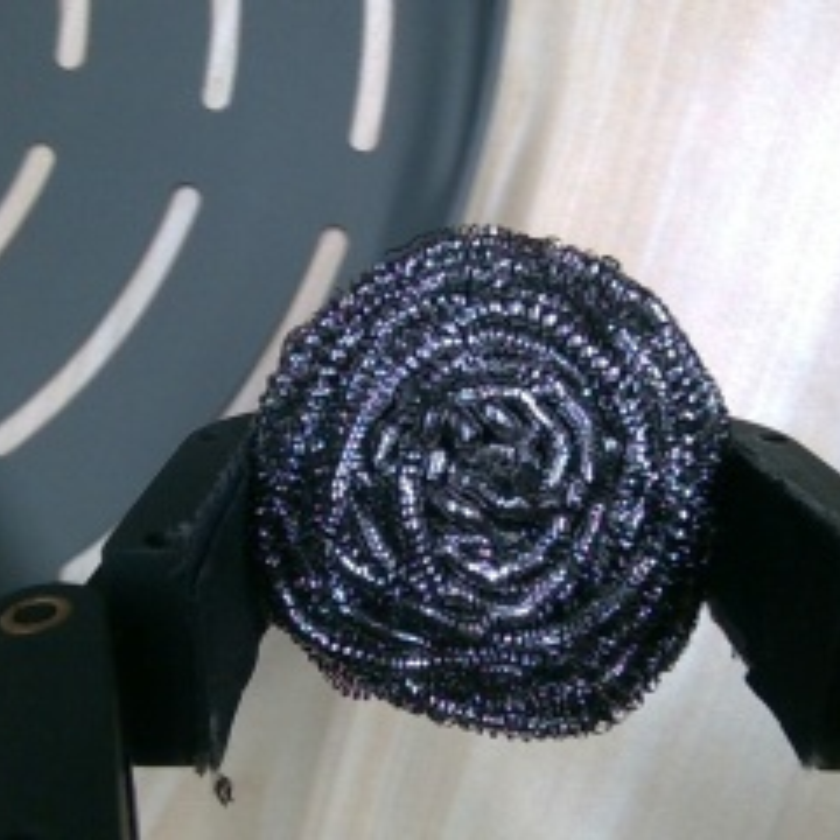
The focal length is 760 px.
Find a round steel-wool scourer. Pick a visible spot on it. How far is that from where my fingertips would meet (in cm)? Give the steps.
Where the fingertips would meet: pixel (481, 470), depth ≈ 11.4 cm
Round steel-wool scourer: pixel (491, 439), depth ≈ 8.4 cm
Ahead = object depth - fingertip depth = 8.4 - 11.4 = -3.0 cm
Right of the fingertips ≈ -0.1 cm
Down from the fingertips ≈ -0.5 cm
Total distance = sqrt(ahead^2 + right^2 + down^2) = sqrt((-3.0)^2 + (-0.1)^2 + (-0.5)^2) = 3.0 cm
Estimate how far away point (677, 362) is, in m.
0.09
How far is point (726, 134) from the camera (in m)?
0.20
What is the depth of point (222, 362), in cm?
19.8
